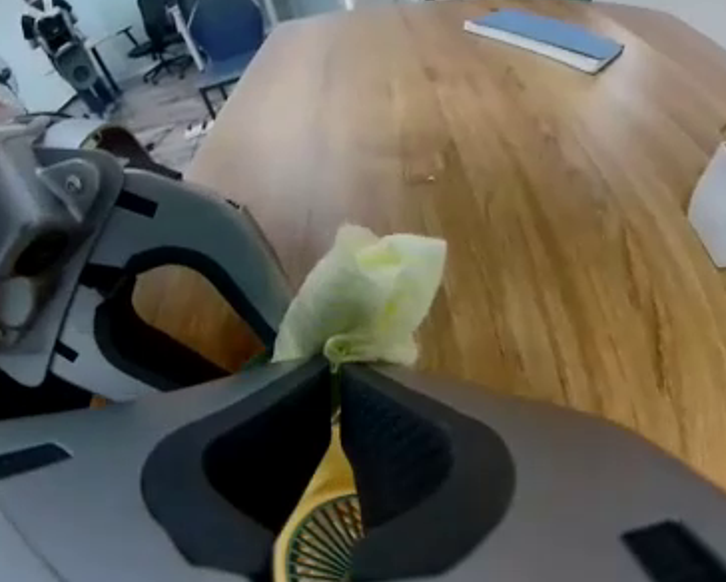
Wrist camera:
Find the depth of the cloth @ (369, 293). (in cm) About 10.6 centimeters.
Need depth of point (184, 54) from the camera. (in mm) About 2550 millimeters.
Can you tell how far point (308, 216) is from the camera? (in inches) About 8.5 inches.
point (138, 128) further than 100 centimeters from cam Yes.
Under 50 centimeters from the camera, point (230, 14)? No.
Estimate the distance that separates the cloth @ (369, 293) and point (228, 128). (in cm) About 30.3 centimeters.
